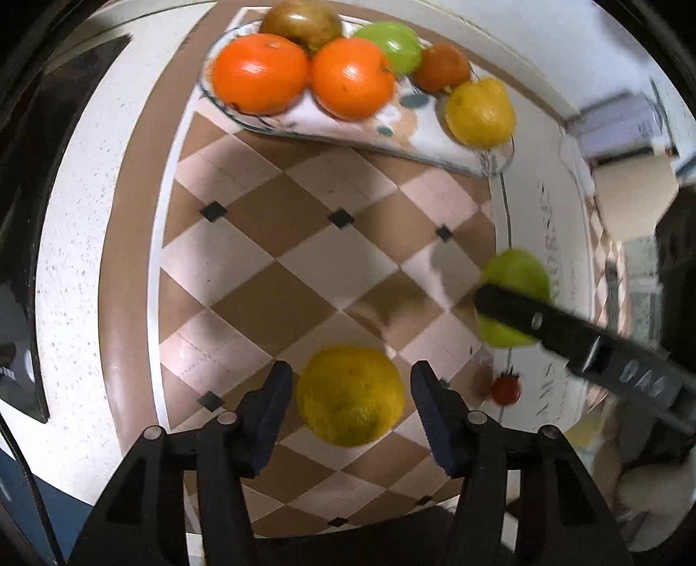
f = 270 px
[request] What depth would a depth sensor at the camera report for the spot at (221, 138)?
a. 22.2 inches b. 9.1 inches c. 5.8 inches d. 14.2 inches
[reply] c
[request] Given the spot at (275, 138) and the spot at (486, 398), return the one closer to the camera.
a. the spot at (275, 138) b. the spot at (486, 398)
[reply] a
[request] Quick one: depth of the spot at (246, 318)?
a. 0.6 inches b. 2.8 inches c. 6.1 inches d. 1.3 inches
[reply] c
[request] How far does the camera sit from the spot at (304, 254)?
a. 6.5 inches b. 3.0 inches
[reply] a
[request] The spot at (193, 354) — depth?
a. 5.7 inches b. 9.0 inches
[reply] a
